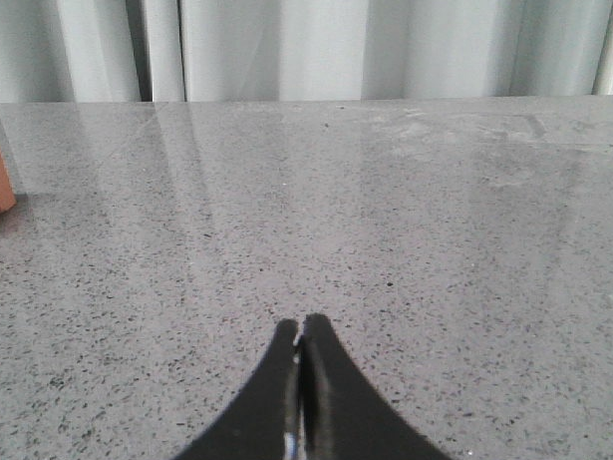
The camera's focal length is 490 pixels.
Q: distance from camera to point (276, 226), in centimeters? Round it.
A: 34
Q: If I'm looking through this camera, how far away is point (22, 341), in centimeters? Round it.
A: 24
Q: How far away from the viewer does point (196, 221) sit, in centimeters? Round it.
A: 35
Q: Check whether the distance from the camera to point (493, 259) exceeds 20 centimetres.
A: Yes
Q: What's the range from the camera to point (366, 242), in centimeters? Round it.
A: 32
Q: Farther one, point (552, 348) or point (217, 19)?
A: point (217, 19)
